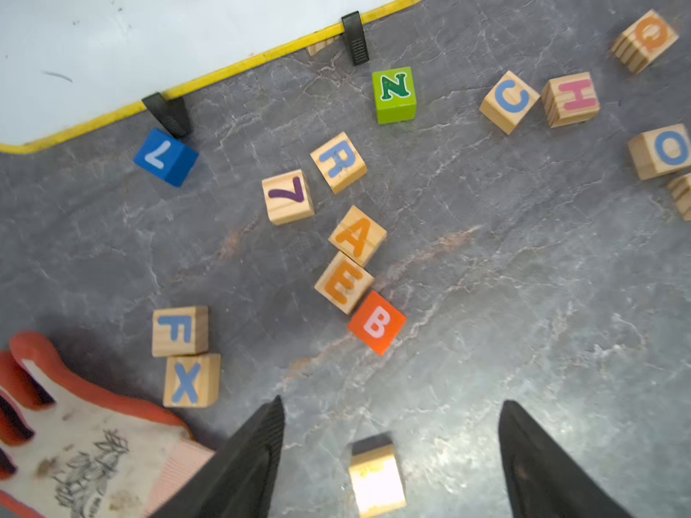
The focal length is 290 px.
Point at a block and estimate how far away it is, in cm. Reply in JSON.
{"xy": [164, 157], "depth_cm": 21.1}
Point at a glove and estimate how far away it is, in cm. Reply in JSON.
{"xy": [109, 456], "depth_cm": 18.1}
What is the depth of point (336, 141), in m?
0.210
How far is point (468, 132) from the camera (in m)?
0.223
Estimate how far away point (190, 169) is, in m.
0.224
